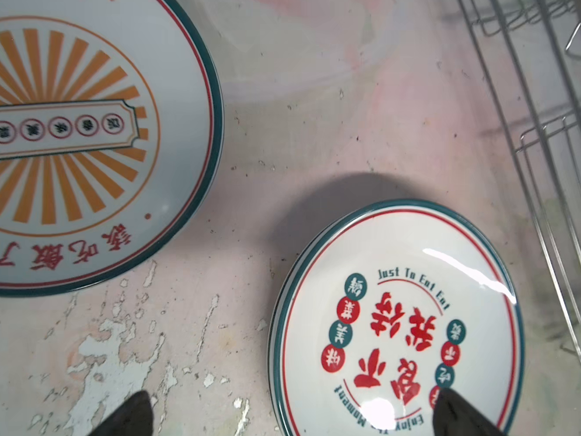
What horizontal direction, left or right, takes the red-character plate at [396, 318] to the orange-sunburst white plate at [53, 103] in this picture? left
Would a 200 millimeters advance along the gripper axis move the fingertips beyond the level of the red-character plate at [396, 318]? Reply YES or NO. YES
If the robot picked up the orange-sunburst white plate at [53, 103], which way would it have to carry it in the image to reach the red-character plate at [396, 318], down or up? down
